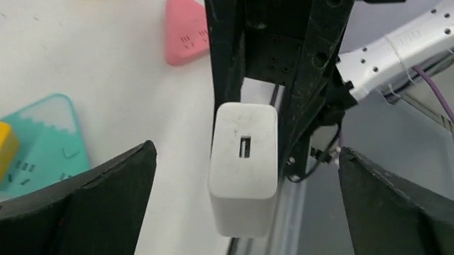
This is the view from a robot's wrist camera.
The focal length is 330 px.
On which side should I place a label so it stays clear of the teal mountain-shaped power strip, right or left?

right

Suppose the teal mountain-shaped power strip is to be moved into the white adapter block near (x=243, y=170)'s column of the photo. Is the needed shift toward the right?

yes

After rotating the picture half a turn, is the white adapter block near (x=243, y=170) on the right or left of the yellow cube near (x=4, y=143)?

left

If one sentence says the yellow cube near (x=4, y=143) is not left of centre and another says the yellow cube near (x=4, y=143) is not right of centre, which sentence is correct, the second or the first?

the second

